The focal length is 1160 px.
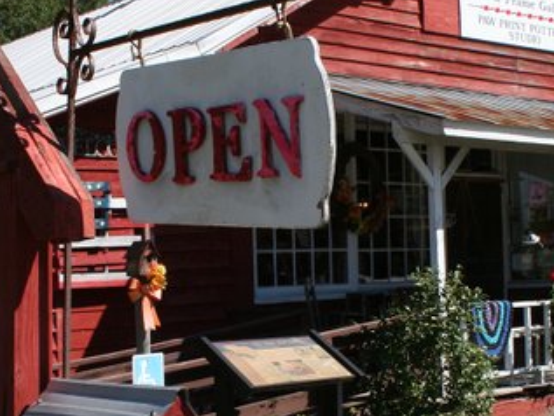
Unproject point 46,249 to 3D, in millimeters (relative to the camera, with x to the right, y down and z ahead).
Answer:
(-596, 107, 3025)

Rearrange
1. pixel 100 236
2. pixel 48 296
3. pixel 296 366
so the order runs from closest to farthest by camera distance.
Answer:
1. pixel 48 296
2. pixel 296 366
3. pixel 100 236

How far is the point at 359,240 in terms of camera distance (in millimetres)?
13305

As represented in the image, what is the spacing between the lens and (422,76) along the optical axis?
1402 cm

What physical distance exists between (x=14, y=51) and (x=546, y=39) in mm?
8707

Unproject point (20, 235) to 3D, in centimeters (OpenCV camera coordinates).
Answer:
(-65, 7, 298)

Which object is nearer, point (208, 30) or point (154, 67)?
point (154, 67)

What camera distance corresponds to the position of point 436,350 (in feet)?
32.9

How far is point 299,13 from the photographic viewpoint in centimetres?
1244

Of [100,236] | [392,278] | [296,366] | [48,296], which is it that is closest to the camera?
[48,296]

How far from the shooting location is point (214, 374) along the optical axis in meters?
9.21

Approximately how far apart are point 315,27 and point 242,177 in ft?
32.5

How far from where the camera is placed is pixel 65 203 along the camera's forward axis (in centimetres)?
282

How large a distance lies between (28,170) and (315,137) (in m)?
0.72

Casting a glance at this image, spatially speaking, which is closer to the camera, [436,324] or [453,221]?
[436,324]

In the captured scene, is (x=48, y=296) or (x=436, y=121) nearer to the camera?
(x=48, y=296)

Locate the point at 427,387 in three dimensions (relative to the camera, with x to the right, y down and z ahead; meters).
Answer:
(1.30, 1.55, 9.98)

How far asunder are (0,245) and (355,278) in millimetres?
10068

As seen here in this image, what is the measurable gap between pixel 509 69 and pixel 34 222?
503 inches

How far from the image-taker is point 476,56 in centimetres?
1465

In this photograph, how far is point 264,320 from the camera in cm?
1085

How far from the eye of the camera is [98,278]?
1100 centimetres

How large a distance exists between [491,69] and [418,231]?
2.46 m
